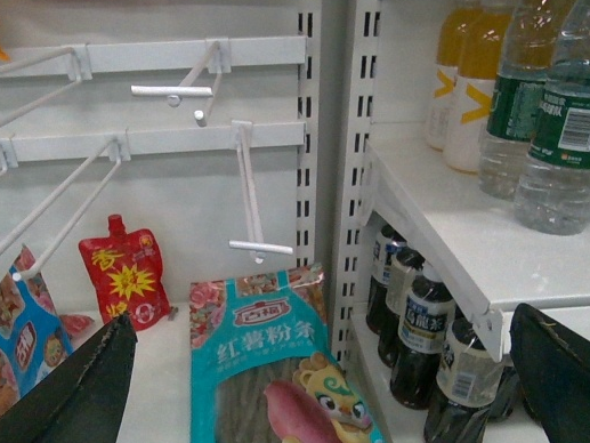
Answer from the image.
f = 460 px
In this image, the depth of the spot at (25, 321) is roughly 15.1 in.
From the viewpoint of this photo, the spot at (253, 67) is 21.5 in away.
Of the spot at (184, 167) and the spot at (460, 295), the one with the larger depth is the spot at (184, 167).
